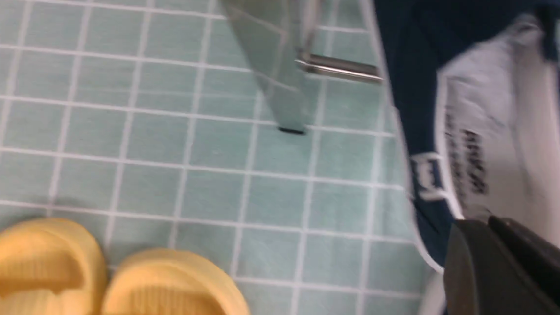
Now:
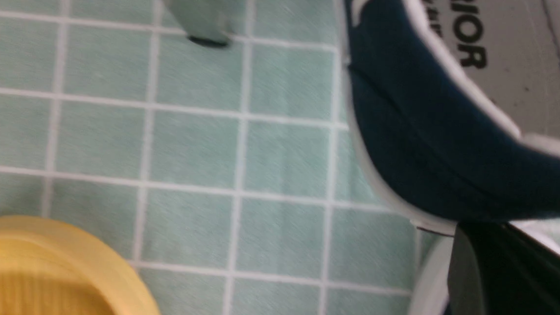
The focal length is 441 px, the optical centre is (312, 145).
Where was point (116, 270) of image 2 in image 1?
[226, 288]
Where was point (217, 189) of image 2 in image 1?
[287, 231]
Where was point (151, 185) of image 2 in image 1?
[245, 226]
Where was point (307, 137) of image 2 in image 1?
[350, 193]
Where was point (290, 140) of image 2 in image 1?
[337, 195]
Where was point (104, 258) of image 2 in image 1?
[218, 280]
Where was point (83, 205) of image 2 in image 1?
[196, 243]
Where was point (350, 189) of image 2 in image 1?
[383, 228]
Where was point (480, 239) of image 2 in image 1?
on the gripper
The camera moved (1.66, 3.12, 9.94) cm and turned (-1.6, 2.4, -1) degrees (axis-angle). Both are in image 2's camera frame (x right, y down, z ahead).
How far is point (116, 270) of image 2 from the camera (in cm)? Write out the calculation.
Match in image 1: (226, 288)
Lens distortion: small
Without the rotation = (226, 288) rotated by (1.6, -2.4, 1) degrees = (205, 274)
Shift in x = 205 - 116 = 89 px
Pixels from centre = 205 - 312 = -107 px
Depth = (focal length · move right - pixels from centre · move ahead) / shift = (441 · 1.66 - (-107) · 9.94) / 89 = (732.06 - (-1063.58)) / 89 = 1795.64 / 89 = 20.2 cm
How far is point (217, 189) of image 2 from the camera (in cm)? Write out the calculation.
Match in image 1: (287, 231)
Lens distortion: small
Without the rotation = (287, 231) rotated by (1.6, -2.4, 1) degrees = (267, 218)
Shift in x = 267 - 217 = 50 px
Pixels from centre = 267 - 312 = -45 px
Depth = (focal length · move right - pixels from centre · move ahead) / shift = (441 · 1.66 - (-45) · 9.94) / 50 = (732.06 - (-447.3)) / 50 = 1179.36 / 50 = 23.6 cm
